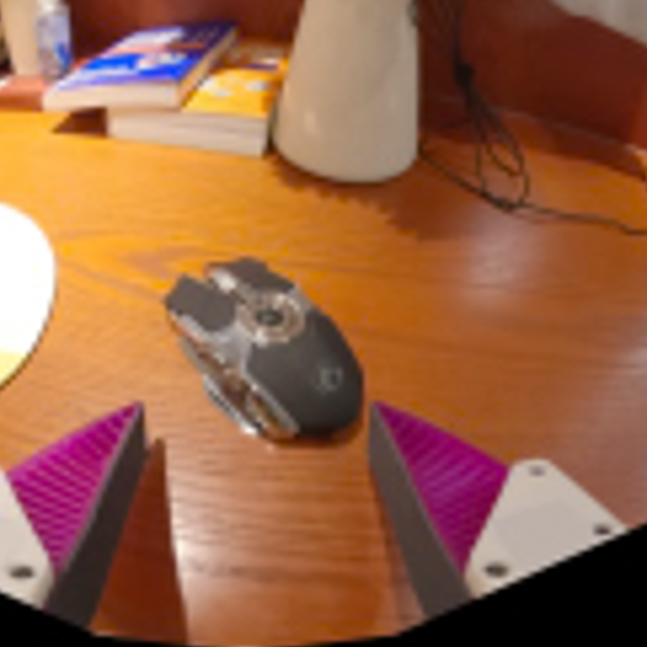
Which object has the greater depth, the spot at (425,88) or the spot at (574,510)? The spot at (425,88)
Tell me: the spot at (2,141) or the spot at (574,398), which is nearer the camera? The spot at (574,398)
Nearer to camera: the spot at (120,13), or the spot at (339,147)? The spot at (339,147)
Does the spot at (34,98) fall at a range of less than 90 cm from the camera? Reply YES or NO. YES
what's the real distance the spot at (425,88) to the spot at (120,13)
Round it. 41 cm
